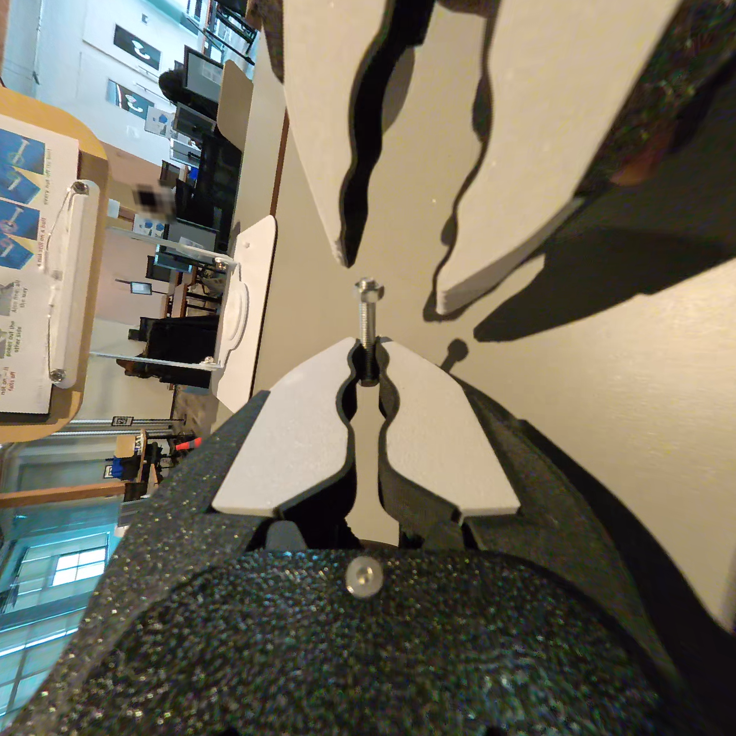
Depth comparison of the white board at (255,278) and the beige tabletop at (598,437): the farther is the white board.
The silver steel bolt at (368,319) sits 11 centimeters from the camera.
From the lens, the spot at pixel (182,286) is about 363 centimeters away.
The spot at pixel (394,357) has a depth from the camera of 11 centimeters.
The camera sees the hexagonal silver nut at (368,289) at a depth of 11 centimeters.
